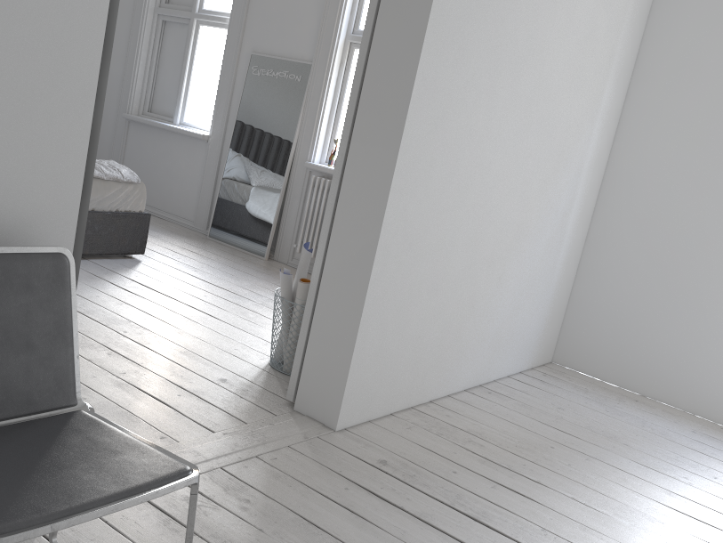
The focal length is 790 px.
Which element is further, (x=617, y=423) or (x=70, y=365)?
(x=617, y=423)

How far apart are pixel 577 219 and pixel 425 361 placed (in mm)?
1599

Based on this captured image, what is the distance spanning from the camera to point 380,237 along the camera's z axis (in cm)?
299

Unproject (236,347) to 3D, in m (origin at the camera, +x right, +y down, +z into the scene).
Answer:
(-0.62, 0.38, 3.88)

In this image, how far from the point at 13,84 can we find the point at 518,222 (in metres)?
2.78

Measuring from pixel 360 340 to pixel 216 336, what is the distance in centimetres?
116

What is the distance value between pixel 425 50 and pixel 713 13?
2382 mm

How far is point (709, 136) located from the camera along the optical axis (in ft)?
14.6

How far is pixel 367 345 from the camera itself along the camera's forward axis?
314 centimetres

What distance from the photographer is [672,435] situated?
406 centimetres

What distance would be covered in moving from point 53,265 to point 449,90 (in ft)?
6.07

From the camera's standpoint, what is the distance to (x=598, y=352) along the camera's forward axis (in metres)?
4.84

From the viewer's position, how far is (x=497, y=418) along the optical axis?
12.2 ft

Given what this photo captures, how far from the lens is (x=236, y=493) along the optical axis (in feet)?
8.07

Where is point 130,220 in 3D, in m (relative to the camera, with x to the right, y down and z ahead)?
(-1.51, -0.33, 5.11)

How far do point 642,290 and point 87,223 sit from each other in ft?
11.1

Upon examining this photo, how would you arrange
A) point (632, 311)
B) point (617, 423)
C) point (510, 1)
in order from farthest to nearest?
point (632, 311)
point (617, 423)
point (510, 1)

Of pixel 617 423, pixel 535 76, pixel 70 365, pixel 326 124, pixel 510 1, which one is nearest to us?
pixel 70 365

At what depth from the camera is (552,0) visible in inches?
141

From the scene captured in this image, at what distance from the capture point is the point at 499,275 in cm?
398

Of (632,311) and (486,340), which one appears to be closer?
(486,340)

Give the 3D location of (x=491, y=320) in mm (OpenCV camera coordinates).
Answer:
(662, 248, 4060)

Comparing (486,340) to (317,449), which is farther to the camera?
(486,340)
